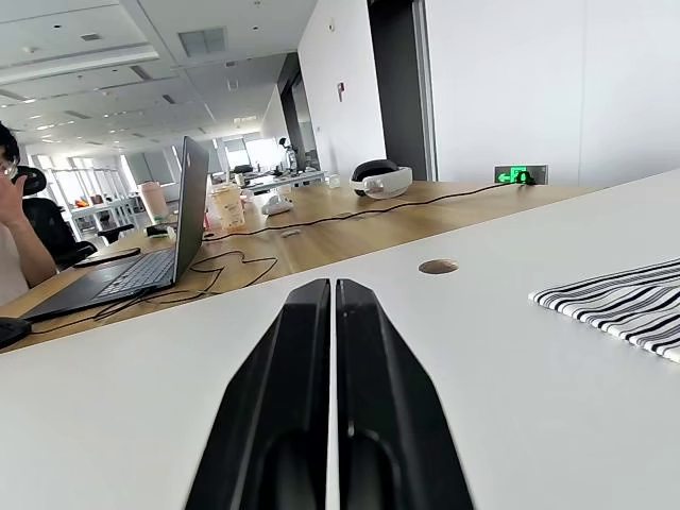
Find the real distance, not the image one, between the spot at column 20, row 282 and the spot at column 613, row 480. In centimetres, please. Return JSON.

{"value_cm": 107.1}

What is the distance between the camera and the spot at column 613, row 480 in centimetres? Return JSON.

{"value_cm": 14.3}

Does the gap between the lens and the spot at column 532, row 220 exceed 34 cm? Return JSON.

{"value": true}

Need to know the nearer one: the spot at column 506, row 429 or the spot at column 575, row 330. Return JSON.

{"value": "spot at column 506, row 429"}

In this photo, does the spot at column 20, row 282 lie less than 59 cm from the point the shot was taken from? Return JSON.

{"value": false}

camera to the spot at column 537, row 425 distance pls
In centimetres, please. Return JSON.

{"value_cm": 17.5}

